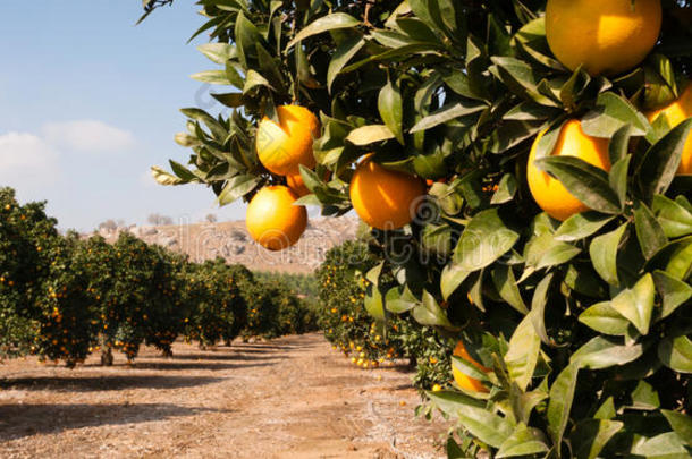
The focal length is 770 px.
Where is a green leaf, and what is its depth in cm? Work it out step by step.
Position in the image: (582, 181)
Opposite edges: (541, 158), (619, 207)
Apparent size = √((619 - 541)² + (207 - 158)²) = 92 px
Real size ≈ 7.7 cm
Depth = focal length · real size / apparent size = 770 · 7.7 / 92 = 64.4 cm
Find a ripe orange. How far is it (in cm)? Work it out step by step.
Position in the image: (553, 186)
Opposite edges: (543, 210), (585, 134)
Apparent size = √((585 - 543)² + (210 - 134)²) = 87 px
Real size ≈ 7.3 cm
Depth = focal length · real size / apparent size = 770 · 7.3 / 87 = 64.6 cm
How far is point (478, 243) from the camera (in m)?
0.671
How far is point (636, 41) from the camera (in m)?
0.637
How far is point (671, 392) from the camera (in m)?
0.668
